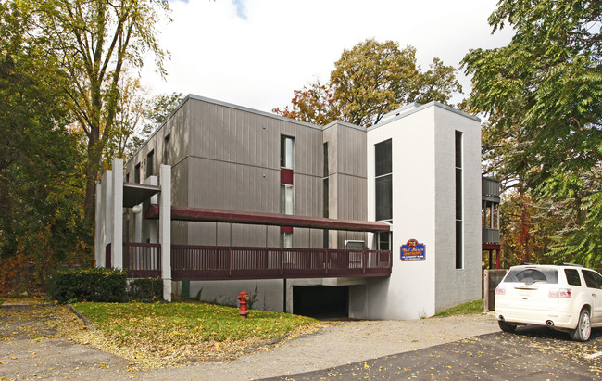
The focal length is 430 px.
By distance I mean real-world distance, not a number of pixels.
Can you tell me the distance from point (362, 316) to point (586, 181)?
1195 centimetres

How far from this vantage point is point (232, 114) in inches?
750

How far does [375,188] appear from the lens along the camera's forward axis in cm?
2181

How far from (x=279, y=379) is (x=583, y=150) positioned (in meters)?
10.0

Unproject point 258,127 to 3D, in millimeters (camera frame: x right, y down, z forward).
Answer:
(-1926, -2879, 19812)

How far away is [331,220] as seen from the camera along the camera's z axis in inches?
728

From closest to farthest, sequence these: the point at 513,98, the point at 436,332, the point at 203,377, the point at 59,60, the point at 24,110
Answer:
the point at 203,377
the point at 436,332
the point at 513,98
the point at 24,110
the point at 59,60

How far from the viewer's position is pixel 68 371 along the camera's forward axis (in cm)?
652

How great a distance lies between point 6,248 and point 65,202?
3.43 meters

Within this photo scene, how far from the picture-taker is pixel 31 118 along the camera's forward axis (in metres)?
19.0

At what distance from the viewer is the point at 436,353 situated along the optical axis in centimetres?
809

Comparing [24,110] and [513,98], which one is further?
[24,110]

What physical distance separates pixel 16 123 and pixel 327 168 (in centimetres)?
1334

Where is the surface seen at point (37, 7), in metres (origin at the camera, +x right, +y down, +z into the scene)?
(-12.39, -8.58, 20.38)

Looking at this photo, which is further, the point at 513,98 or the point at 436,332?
the point at 513,98

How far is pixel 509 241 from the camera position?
101 feet

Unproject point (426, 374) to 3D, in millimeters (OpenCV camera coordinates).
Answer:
(1974, 2899, 6816)

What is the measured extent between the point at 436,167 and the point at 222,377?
1486cm

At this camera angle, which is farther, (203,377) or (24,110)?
(24,110)

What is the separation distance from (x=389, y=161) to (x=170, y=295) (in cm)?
1210

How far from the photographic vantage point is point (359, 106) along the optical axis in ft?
105

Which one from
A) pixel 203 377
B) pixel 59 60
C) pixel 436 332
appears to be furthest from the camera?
pixel 59 60

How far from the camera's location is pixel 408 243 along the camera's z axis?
64.0 feet
